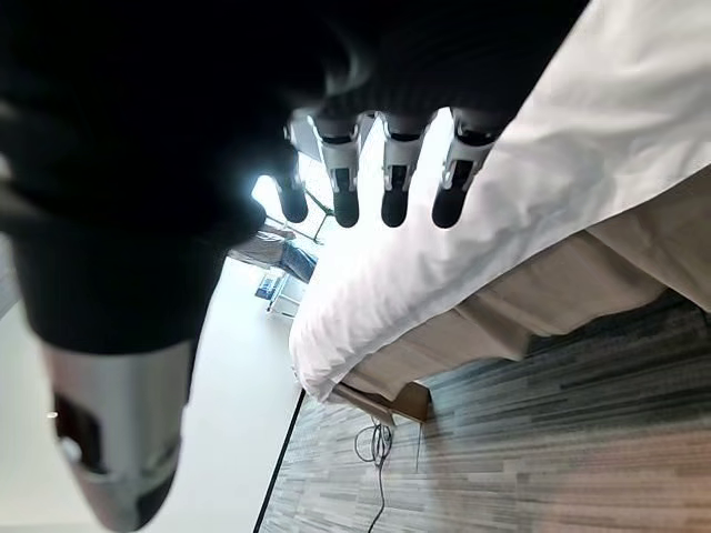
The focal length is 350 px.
What depth would a depth sensor at the camera report for pixel <160, 308> (m)?
0.067 metres.
Estimate the distance from the camera to pixel <256, 452>. (in m)
2.357 metres.
Now determine: pixel <327, 152> or pixel <461, 439>, which is farther from the camera?
Pixel <461, 439>.
Next: depth of pixel <264, 501> minus depth of pixel <600, 393>. (in m)
1.587 metres.
Tell me the distance from the camera to pixel <690, 168>. (in m)
0.250 metres.
what's the real distance pixel <264, 501> to pixel <256, 452>
(in m)
0.296 metres.
